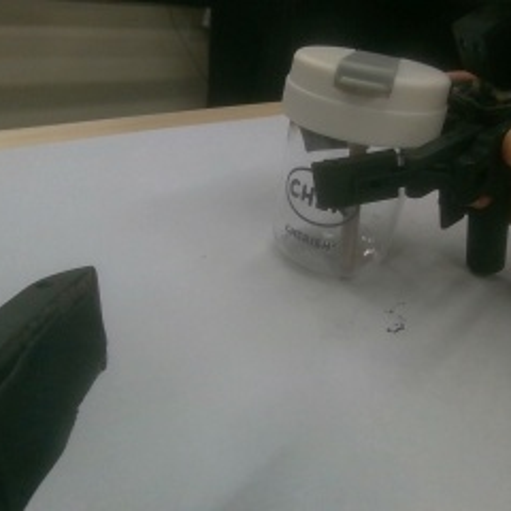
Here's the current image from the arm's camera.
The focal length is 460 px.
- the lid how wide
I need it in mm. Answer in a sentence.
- I'd put it at 45 mm.
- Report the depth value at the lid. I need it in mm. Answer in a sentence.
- The depth is 211 mm.
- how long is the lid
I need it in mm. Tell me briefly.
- close to 80 mm
